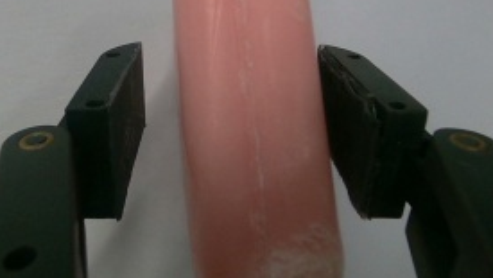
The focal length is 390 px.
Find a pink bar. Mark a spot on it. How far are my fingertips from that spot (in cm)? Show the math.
Where the fingertips would meet: pixel (221, 67), depth ≈ 10.8 cm
Pink bar: pixel (264, 228), depth ≈ 7.2 cm
Forward = object depth - fingertip depth = 7.2 - 10.8 = -3.6 cm
Right of the fingertips ≈ 0.6 cm
Down from the fingertips ≈ 3.1 cm
Straight-line distance = √(forward² + right² + down²) = √((-3.6)² + 0.6² + 3.1²) = 4.8 cm
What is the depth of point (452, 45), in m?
0.139
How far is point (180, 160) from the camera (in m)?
0.125
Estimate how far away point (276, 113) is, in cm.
7.6
